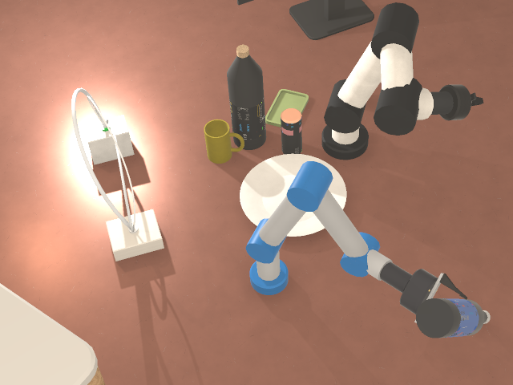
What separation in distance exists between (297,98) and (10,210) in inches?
32.33

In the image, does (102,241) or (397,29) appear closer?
(397,29)

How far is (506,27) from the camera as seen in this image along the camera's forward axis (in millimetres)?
2538

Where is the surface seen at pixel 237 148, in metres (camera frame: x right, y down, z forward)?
(-0.049, -0.113, 2.243)

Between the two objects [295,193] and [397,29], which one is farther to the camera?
[397,29]

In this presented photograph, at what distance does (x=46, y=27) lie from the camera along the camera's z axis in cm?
264.3

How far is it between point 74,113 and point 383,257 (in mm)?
760

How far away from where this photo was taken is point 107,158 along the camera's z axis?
2.267 metres

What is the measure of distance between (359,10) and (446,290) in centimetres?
100.6

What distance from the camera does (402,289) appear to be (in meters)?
1.842

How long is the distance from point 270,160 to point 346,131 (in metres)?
0.211

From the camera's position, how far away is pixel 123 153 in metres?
2.273

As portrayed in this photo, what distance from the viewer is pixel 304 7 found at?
2.627 meters

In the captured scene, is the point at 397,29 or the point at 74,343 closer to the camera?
the point at 74,343

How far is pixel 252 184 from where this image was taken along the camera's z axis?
86.06 inches

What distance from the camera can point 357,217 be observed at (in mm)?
2120

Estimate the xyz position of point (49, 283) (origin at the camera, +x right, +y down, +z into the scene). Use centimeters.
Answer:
(-48.9, 21.5, 204.1)

